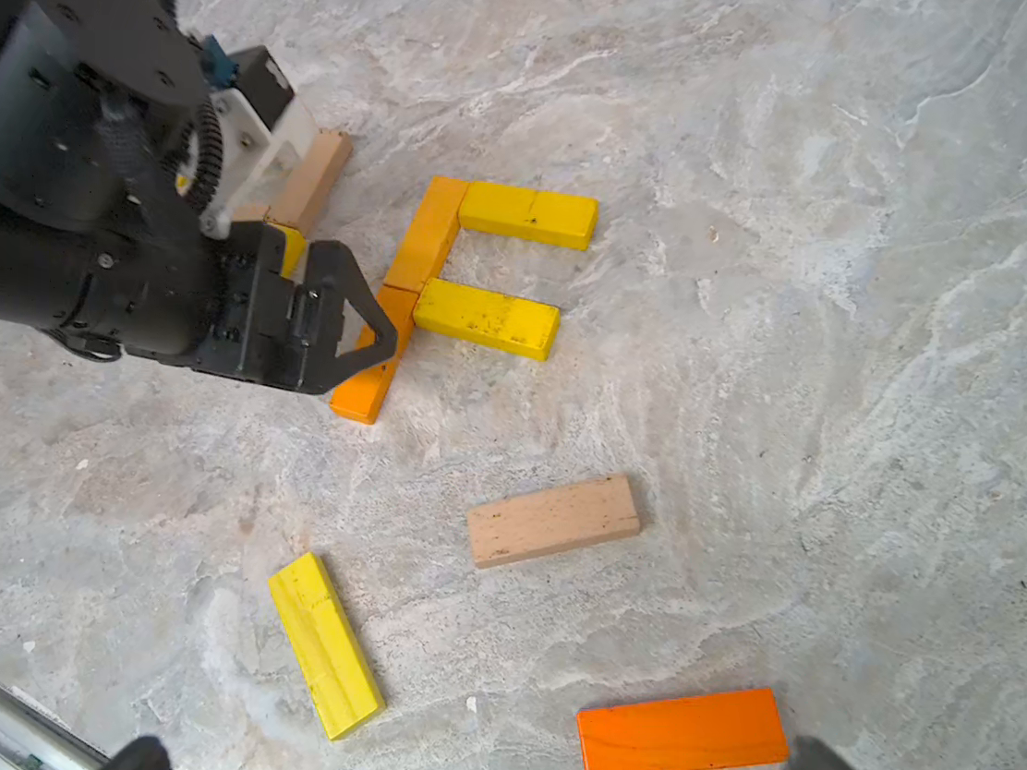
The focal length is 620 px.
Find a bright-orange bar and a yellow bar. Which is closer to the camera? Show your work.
Bright-orange bar: at (698, 732), depth ≈ 28.5 cm
Yellow bar: at (544, 217), depth ≈ 40.8 cm
Comparison: 28.5 < 40.8
Closer: bright-orange bar
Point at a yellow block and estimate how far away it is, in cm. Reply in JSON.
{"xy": [341, 686], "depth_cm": 32.1}
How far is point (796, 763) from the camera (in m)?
0.090
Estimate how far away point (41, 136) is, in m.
0.193
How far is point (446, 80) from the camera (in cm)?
50.2
